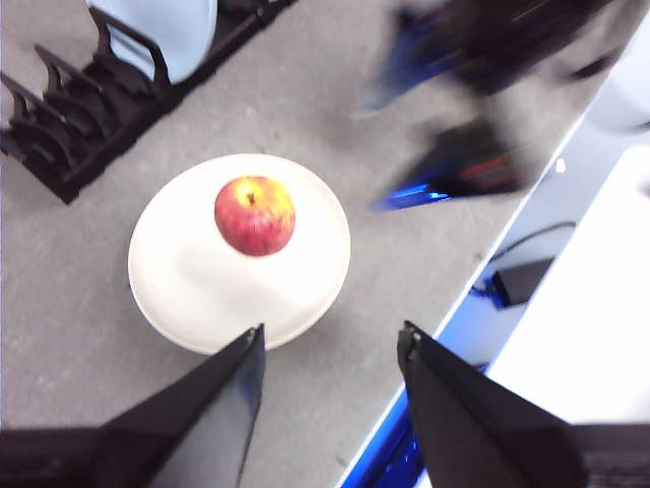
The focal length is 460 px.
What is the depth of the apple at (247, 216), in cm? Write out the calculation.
Real size ≈ 6.6 cm
Edges: (214, 216), (295, 216)
Size in the image = 295 - 214 = 81 px
Distance = focal length × real size / size in the image = 460 × 6.6 / 81 = 37.5 cm
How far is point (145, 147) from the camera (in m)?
0.503
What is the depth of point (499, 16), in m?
0.238
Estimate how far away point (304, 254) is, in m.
0.436
